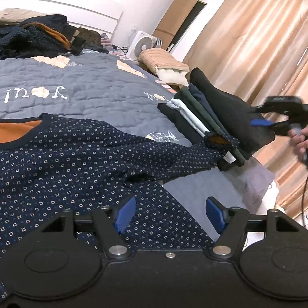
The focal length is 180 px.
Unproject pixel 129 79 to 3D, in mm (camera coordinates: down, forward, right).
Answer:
(-383, 846, -132)

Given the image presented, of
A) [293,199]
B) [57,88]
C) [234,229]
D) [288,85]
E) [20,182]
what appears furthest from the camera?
[293,199]

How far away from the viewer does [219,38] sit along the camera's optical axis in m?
1.366

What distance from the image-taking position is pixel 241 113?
1.695 ft

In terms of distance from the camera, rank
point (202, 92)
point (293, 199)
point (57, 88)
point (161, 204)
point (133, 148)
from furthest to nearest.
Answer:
point (293, 199)
point (202, 92)
point (57, 88)
point (133, 148)
point (161, 204)

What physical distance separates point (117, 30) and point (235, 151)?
1.862 metres

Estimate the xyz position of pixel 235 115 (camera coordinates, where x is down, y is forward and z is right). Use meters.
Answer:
(-0.121, 0.501, 0.251)

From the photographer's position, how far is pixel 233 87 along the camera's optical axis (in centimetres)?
137.9

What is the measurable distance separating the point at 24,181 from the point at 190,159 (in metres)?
0.367

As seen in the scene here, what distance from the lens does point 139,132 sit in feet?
1.565

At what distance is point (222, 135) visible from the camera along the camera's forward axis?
0.469 metres

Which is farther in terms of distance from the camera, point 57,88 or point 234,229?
point 57,88

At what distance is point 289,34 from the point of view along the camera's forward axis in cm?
88.1

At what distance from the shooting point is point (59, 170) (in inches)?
9.89

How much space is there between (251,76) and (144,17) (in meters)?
1.401

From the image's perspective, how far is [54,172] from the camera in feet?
0.802

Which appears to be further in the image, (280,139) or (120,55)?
(120,55)

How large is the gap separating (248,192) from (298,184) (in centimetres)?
120.0

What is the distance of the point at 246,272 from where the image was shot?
0.042 metres

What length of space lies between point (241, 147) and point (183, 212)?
31.9 centimetres

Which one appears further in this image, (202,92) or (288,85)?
(288,85)

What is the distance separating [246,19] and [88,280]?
1889 millimetres

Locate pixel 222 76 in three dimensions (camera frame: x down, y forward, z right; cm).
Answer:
(-71.6, 141.8, 60.4)
